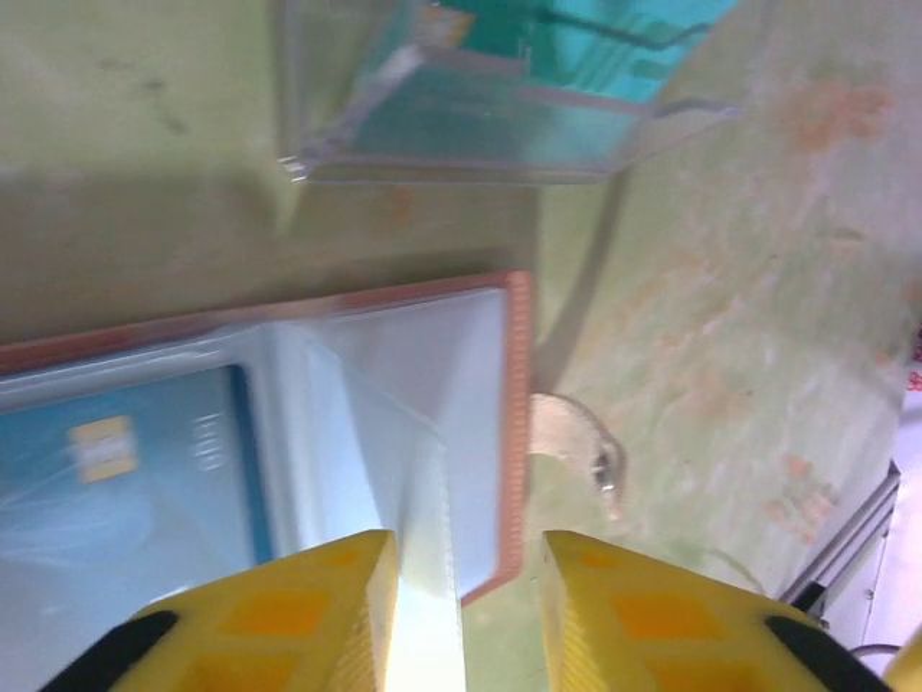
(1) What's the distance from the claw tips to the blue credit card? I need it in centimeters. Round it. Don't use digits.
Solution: six centimetres
